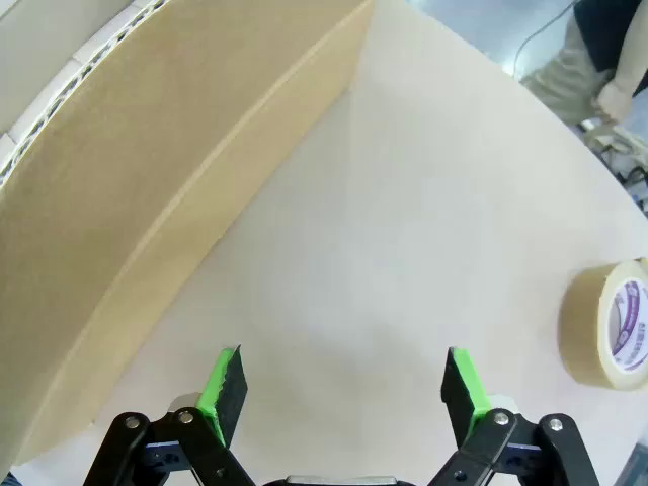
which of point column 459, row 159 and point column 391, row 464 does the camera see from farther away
Point column 459, row 159 is further away.
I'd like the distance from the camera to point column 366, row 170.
27.5 centimetres from the camera.
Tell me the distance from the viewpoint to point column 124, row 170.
I'd say 10.9 centimetres.
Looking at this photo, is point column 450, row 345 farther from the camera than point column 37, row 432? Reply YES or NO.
YES.
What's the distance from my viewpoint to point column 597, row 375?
Looks like 22.9 centimetres.
